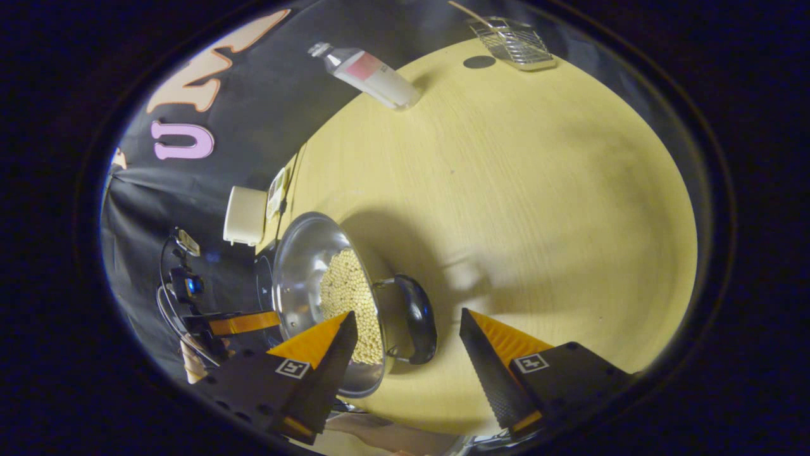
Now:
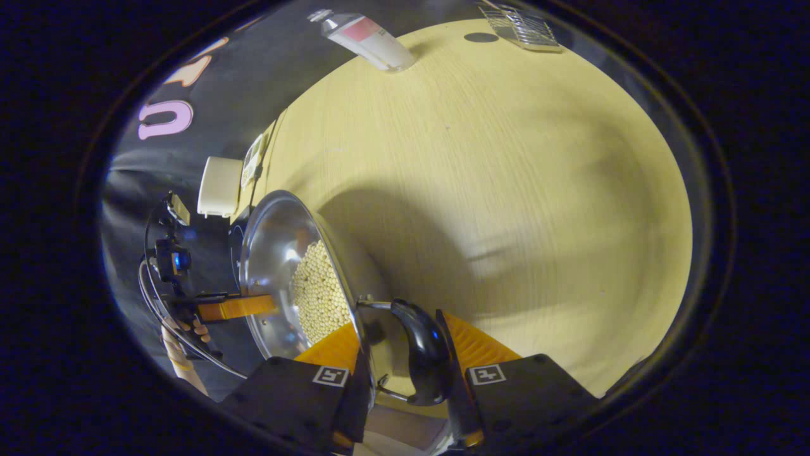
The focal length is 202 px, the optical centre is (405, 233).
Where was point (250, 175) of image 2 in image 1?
[275, 208]
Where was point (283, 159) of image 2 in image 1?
[305, 195]
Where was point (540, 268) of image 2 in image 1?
[541, 301]
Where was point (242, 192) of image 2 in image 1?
[268, 223]
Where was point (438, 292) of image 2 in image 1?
[447, 325]
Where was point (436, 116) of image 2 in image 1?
[441, 157]
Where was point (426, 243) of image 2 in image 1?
[436, 280]
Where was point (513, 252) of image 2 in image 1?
[515, 287]
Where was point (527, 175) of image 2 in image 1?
[527, 212]
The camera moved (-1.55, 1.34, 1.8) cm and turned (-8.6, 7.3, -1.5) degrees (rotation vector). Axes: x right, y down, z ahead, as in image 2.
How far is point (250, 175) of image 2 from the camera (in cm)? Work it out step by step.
Same point in image 1: (275, 208)
Lens distortion: too large to triangulate
Depth by eye ≈ 43.7 cm
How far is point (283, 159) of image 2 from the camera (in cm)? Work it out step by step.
Same point in image 1: (305, 195)
Lens distortion: too large to triangulate
Depth by eye ≈ 35.5 cm
